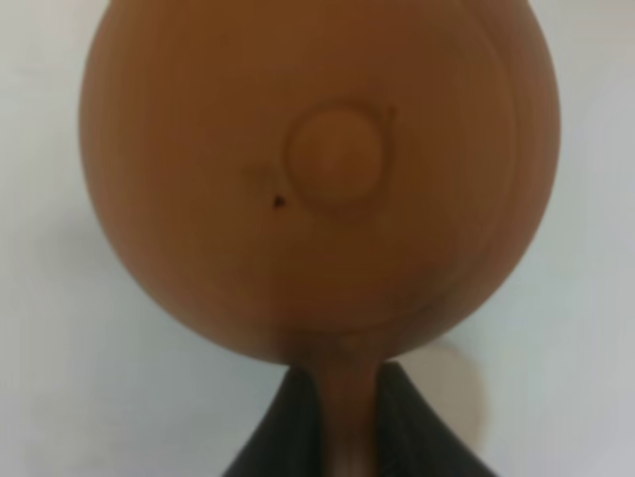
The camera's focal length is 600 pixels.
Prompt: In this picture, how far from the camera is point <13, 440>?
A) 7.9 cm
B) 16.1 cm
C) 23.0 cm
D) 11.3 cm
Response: C

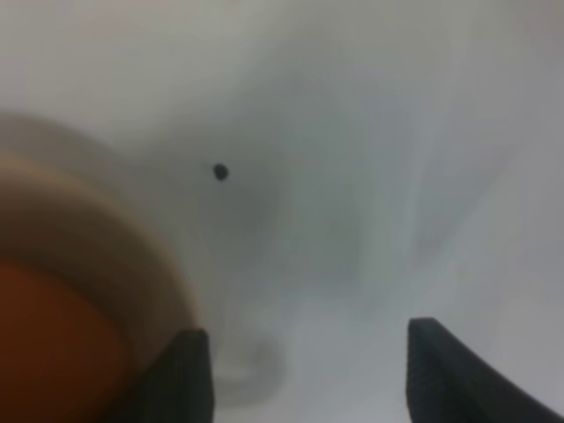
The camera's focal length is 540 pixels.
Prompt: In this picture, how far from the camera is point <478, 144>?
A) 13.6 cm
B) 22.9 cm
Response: A

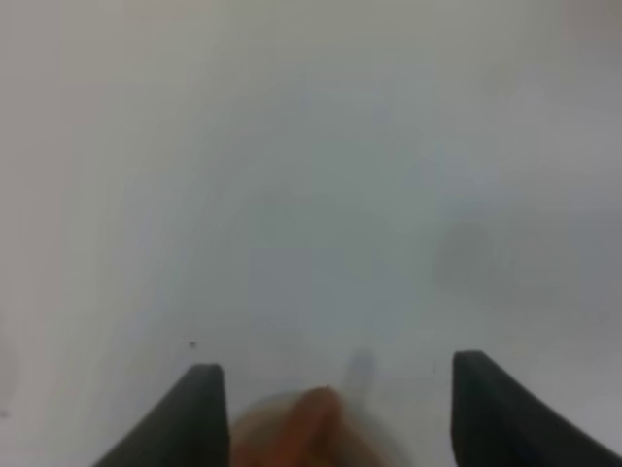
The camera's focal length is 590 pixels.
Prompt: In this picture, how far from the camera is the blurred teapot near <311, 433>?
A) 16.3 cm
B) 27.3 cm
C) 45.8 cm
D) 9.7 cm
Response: B

